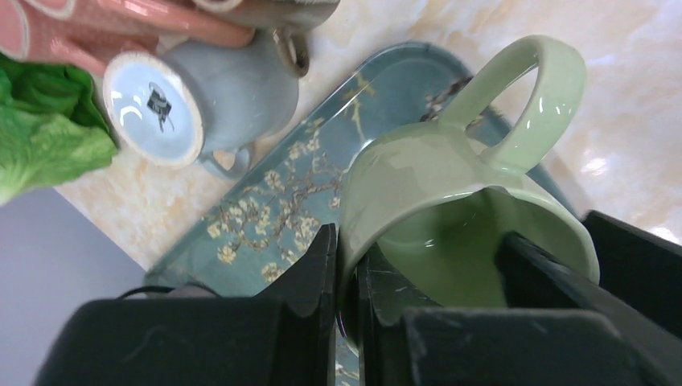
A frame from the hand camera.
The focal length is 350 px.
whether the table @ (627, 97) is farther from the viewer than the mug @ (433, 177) Yes.
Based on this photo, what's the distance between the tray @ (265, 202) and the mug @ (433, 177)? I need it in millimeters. 226 millimeters.
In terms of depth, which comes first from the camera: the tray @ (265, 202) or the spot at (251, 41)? The spot at (251, 41).
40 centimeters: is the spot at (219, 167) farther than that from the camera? No.
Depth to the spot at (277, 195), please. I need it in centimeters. 30.3 centimeters.
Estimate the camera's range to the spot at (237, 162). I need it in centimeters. 30.5 centimeters.
